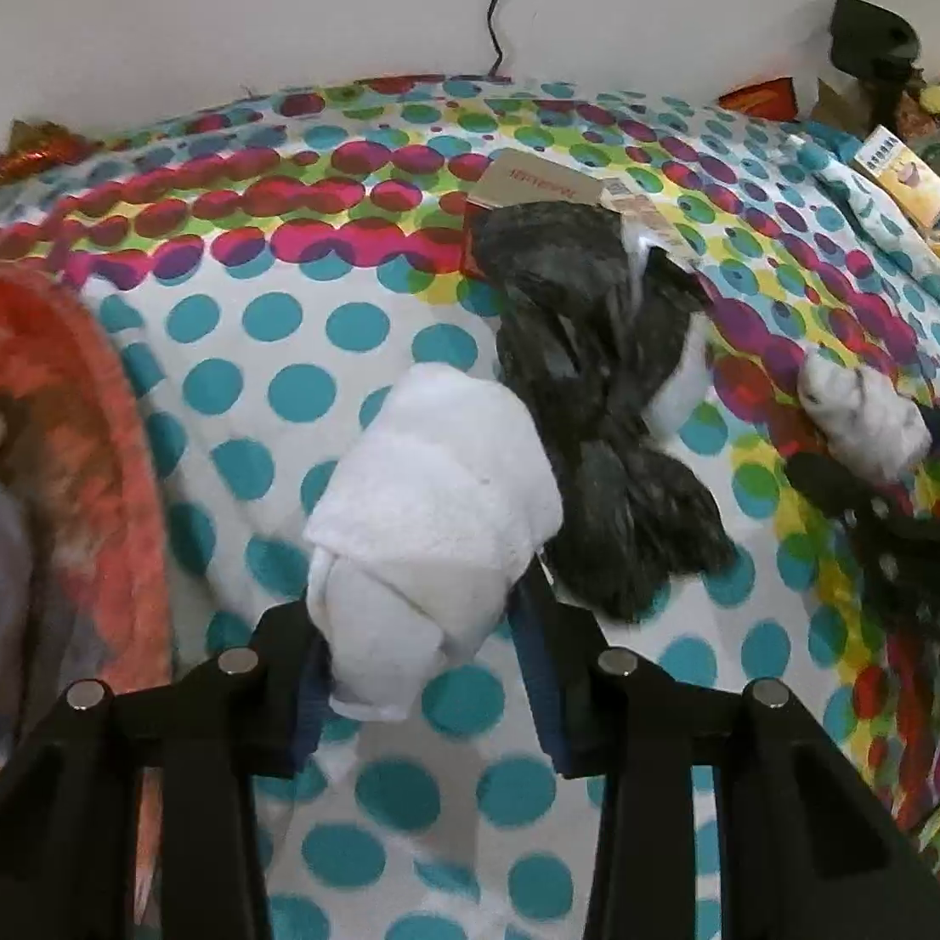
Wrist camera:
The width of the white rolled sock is 0.04 m.
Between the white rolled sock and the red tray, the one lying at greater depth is the red tray.
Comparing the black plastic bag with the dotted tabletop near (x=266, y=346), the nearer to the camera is the black plastic bag.
